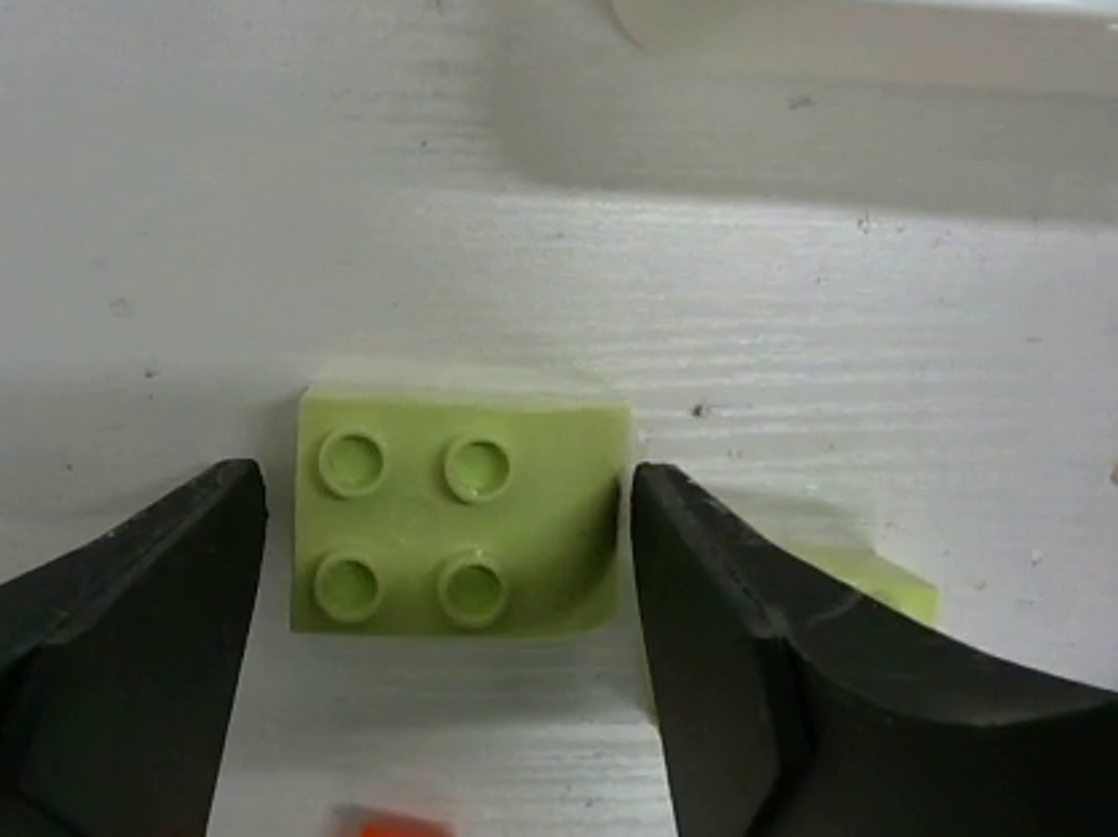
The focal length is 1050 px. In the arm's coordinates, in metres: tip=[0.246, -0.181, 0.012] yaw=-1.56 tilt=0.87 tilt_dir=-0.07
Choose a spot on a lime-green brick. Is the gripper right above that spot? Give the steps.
Lime-green brick: at (451, 516)
Where the gripper would land: (461, 486)
Offset right in the picture ~ -0.002 m
Offset up in the picture ~ -0.003 m
Picture right, in the arm's axes = (cos(yaw), sin(yaw)) = (cos(-1.56), sin(-1.56)) = (0.011, -1.000)
Picture up, in the arm's axes = (-sin(yaw), cos(yaw)) = (1.000, 0.011)
Move = offset right * picture right + offset up * picture up = -0.002 * (0.011, -1.000) + (-0.003) * (1.000, 0.011) = (-0.003, 0.002) m
Goal = tip + move = (0.246, -0.181) + (-0.003, 0.002) = (0.243, -0.179) m
Length of the move = sqrt((-0.003)**2 + 0.002**2) = 0.004 m
Lined up (within 0.02 m)? 0.004 < 0.02, so yes
